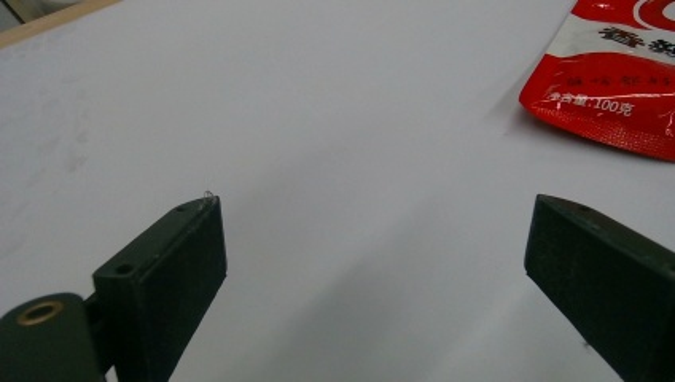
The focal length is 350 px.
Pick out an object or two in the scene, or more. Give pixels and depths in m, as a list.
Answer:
- red packet (613,72): 0.181 m

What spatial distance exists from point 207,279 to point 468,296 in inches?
4.17

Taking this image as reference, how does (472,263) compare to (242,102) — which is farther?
(242,102)

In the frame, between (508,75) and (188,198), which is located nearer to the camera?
(188,198)

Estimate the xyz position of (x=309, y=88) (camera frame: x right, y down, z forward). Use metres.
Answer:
(-0.019, -0.067, 0.226)

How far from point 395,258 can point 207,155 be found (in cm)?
12.2

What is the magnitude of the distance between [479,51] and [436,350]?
0.193 m

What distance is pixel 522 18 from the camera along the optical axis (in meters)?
0.249

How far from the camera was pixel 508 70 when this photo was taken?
218mm

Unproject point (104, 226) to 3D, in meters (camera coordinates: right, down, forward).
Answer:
(-0.122, 0.019, 0.178)

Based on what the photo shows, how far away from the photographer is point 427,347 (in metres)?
0.133

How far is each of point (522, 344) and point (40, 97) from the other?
1.087 ft

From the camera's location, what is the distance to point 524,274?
145mm

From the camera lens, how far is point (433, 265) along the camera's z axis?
15.1cm

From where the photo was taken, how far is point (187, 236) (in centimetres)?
7.5

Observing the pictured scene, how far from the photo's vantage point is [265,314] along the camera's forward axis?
0.478 ft

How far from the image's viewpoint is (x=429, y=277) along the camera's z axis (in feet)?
0.487

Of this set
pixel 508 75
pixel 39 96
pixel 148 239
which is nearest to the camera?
pixel 148 239
